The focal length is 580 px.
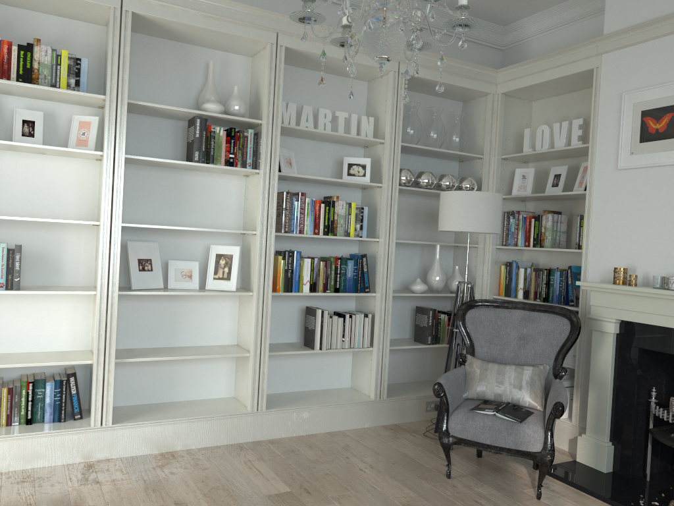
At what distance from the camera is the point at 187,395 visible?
4044mm

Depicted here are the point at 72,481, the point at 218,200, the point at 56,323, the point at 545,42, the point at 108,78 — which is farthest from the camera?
the point at 545,42

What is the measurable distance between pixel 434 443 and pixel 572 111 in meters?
2.74

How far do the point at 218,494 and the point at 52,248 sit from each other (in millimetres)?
1799

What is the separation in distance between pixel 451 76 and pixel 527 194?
1.10 m

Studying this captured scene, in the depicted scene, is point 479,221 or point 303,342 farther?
point 303,342

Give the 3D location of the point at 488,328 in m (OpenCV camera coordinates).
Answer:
(0.99, 0.49, 3.82)

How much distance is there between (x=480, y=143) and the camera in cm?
488

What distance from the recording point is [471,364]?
12.1 feet

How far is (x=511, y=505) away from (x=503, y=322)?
45.0 inches

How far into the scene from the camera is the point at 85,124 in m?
3.51

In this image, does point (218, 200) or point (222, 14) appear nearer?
point (222, 14)

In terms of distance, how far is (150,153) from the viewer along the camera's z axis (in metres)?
3.85

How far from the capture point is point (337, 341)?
4.25 metres

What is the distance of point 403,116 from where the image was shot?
15.3 feet

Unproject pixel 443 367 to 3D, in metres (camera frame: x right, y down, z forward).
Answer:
(0.94, 1.01, 5.13)

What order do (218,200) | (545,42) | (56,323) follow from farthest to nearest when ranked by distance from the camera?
(545,42)
(218,200)
(56,323)

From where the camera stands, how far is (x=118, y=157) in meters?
3.41

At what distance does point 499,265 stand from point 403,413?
1.45 metres

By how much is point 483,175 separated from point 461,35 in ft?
4.16

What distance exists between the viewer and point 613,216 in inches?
149

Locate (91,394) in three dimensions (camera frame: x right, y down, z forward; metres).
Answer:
(-1.44, 0.83, 3.42)

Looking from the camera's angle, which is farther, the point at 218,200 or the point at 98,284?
the point at 218,200
